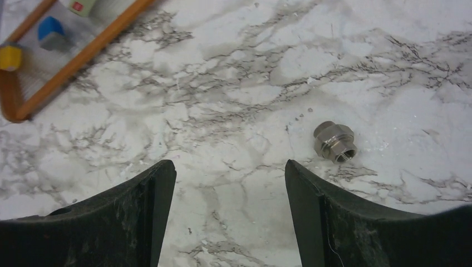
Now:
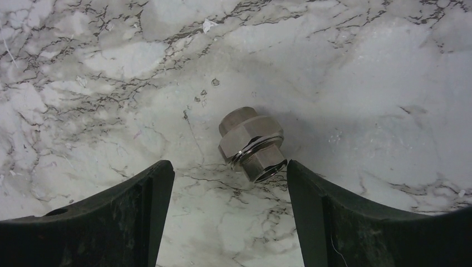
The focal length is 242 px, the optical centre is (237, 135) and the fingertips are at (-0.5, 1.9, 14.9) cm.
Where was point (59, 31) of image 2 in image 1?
[216, 76]
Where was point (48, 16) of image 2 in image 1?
[212, 68]
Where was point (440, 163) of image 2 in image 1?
[451, 166]
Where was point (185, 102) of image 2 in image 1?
[288, 120]
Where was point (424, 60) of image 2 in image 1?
[433, 105]
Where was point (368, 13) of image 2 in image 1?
[401, 81]
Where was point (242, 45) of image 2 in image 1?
[329, 91]
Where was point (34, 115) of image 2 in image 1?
[177, 123]
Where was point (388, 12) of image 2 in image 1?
[412, 81]
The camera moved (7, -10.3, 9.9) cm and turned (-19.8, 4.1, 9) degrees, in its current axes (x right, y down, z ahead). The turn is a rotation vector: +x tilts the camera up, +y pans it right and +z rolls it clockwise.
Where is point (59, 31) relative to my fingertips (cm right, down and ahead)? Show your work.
Same point in image 1: (216, 76)
Lens distortion: small
Without the rotation = (216, 76) rotated by (19.8, -4.1, -9) degrees = (175, -20)
Shift in x = 175 − 59 = 116 px
Pixels from centre = 175 − 237 = -62 px
Depth = (focal length × move right − pixels from centre × move ahead) ÷ shift = (242 × 7 − (-62) × 9.9) ÷ 116 = (1694 − (-613.8)) ÷ 116 = 2307.8 ÷ 116 = 19.9 cm
Right of the camera ≈ -14.9 cm
Down from the camera ≈ -8.6 cm
Offset = (right, down, depth) − fingertips = (-14.9, -8.6, 19.9) − (-0.5, 1.9, 14.9) = (-14.4, -10.5, 5.0) cm
Would closing now pinch that exact spot? no
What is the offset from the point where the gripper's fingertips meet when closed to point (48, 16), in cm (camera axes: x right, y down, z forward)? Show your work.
Same point in image 1: (212, 68)
Lens distortion: small
Without the rotation = (212, 68) rotated by (19.8, -4.1, -9) degrees = (169, -30)
Shift in x = 169 − 48 = 121 px
Pixels from centre = 169 − 237 = -68 px
Depth = (focal length × move right − pixels from centre × move ahead) ÷ shift = (242 × 7 − (-68) × 9.9) ÷ 121 = (1694 − (-673.2)) ÷ 121 = 2367.2 ÷ 121 = 19.6 cm
Right of the camera ≈ -15.5 cm
Down from the camera ≈ -9.6 cm
Offset = (right, down, depth) − fingertips = (-15.5, -9.6, 19.6) − (-0.5, 1.9, 14.9) = (-15.0, -11.5, 4.7) cm
Would closing now pinch that exact spot? no
